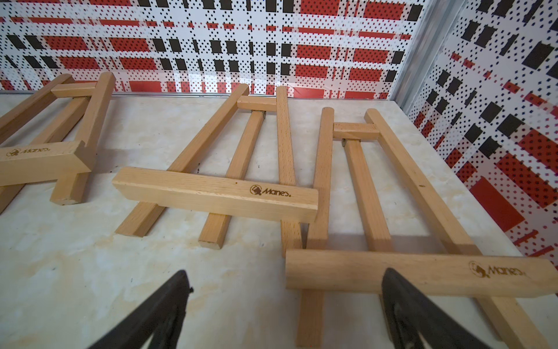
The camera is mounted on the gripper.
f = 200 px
How far off is the surface at [251, 70] from whoever took this picture? Answer in inches. Leave out the unit.
Answer: 16.7
How far off is the surface at [195, 224] from whoever took this picture? Answer in inches. Leave out the unit.
Answer: 8.2
How far off is the surface at [372, 36] from whoever took this picture? Answer in inches. Leave out the unit.
Answer: 14.8
How far off is the surface at [112, 111] from whoever took this picture? Answer in inches. Leave out the unit.
Answer: 13.4
How far off is the surface at [348, 65] from whoever took this picture? Answer in inches. Leave out the unit.
Answer: 16.1
How far off is the surface at [451, 327] from whoever took this picture? Answer in inches. Leave out the unit.
Answer: 2.5
Give me the depth of the surface at [225, 272]. Answer in inches. Leave out the unit.
Answer: 7.0
How far off is the surface at [195, 224] from the surface at [451, 327]? Answer in inches. Leave out the unit.
Answer: 8.1
